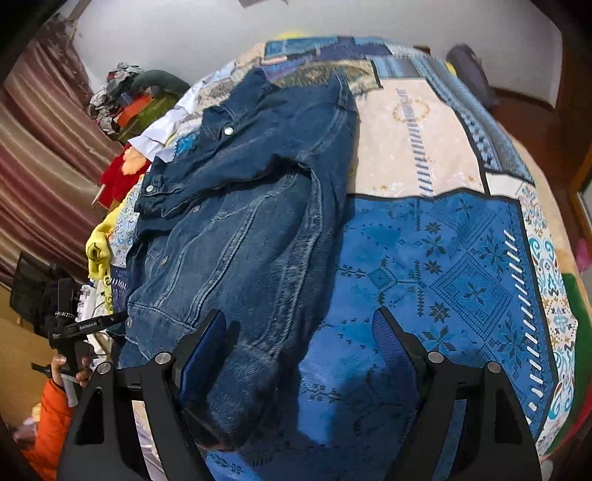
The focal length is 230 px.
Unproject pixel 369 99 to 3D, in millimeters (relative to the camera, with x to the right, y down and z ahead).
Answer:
(108, -227, 278)

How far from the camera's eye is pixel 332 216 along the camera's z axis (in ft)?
0.576

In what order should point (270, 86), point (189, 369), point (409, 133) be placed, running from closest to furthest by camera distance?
point (189, 369) → point (409, 133) → point (270, 86)

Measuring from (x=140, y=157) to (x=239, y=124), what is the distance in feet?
1.572

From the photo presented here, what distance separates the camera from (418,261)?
149mm

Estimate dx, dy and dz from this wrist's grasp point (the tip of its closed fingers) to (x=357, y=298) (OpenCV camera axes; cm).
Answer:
(3.9, -0.3, 1.9)

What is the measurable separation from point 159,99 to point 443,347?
6.502ft

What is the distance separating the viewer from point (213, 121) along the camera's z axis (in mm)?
415

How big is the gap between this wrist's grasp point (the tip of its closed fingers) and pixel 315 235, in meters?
0.059

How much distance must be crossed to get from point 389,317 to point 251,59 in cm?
86.5

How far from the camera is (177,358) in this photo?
0.231 feet

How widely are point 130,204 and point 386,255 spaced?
0.536 meters

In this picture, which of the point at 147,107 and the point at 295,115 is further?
the point at 147,107

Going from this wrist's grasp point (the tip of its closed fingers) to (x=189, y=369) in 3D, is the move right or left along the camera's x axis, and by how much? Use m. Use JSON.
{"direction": "left", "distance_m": 0.040}

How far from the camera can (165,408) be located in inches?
1.81

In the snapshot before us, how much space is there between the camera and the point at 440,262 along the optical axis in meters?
0.142

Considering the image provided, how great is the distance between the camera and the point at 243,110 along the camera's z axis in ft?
1.216

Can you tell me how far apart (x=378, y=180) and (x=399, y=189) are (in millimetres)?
24

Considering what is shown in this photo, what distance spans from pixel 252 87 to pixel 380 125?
0.893ft

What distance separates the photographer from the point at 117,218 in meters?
0.408

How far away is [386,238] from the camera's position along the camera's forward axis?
6.65 inches

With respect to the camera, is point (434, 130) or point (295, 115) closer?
point (434, 130)

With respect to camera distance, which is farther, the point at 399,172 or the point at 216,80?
the point at 216,80

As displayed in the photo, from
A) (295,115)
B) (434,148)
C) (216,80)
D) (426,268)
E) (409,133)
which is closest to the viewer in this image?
(426,268)

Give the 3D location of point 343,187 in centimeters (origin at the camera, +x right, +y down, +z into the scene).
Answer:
(4.1, -5.6, 19.6)

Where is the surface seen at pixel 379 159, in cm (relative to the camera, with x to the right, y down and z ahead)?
(8.7, -9.7, 21.9)

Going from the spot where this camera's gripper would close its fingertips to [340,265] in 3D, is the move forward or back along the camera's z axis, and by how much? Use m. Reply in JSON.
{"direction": "forward", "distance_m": 0.039}
